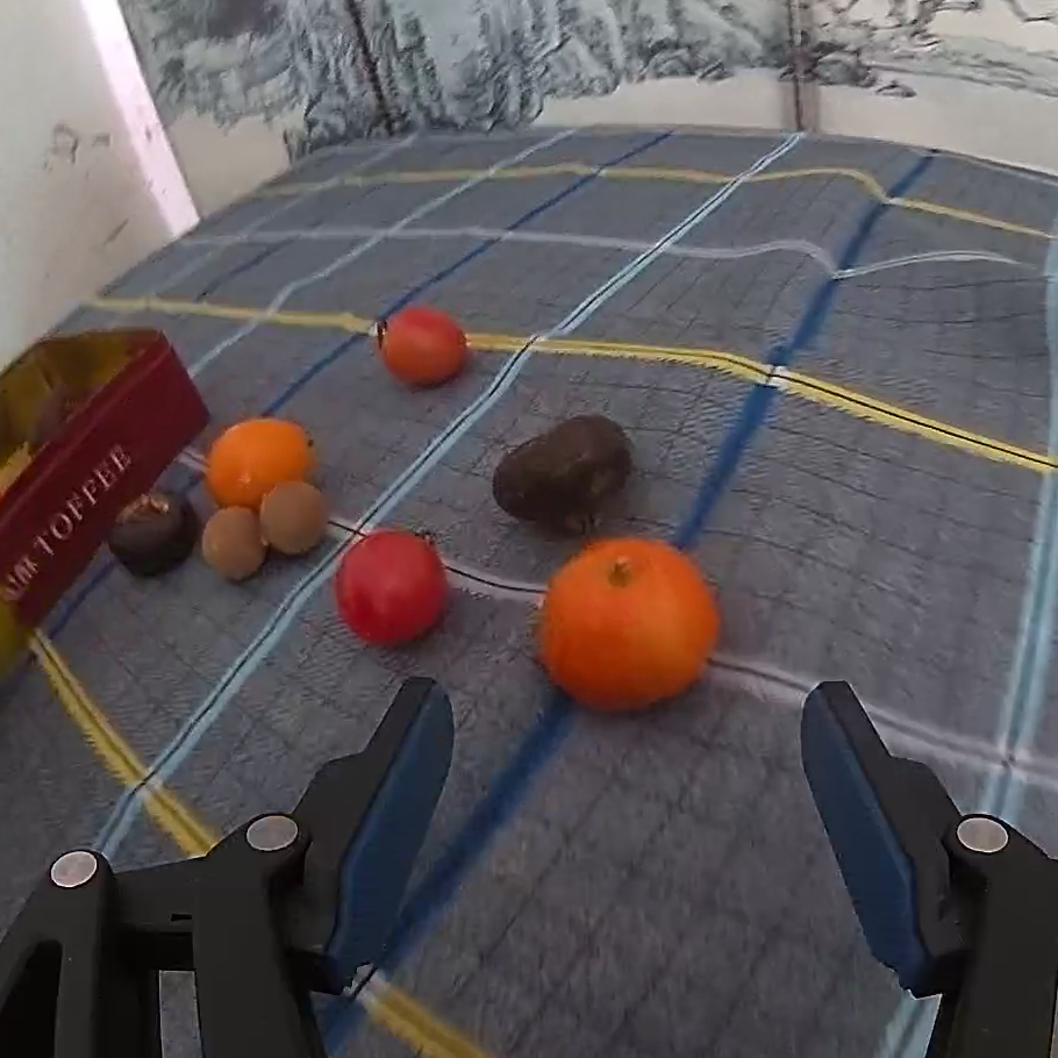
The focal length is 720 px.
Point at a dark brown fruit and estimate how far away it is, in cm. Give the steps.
Location: (558, 479)
Edge pixels: (528, 520), (602, 416)
Size in the image = √((602 − 528)² + (520 − 416)²) = 128 px
Physical size ≈ 3.6 cm
Depth = focal length × physical size / size in the image = 720 × 3.6 / 128 = 20.2 cm
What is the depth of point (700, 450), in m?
0.229
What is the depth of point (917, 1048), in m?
0.099
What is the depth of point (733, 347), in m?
0.267
